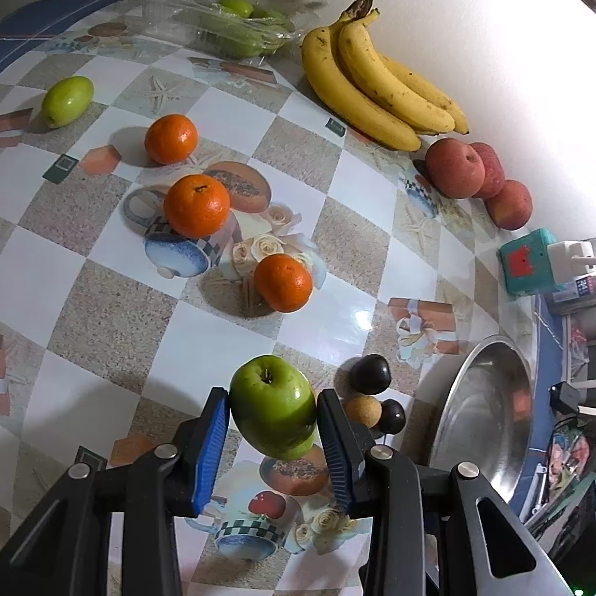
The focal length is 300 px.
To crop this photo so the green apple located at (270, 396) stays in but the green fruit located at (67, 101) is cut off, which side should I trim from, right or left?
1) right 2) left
2
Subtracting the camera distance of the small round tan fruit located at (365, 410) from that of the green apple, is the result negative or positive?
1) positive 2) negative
2
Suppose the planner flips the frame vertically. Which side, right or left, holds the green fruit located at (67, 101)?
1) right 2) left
2
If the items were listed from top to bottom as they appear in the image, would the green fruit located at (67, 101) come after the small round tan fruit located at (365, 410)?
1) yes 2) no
2
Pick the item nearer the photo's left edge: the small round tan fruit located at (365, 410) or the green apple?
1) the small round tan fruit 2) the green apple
2
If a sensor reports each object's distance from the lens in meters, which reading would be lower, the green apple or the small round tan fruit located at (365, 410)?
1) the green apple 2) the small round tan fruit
1
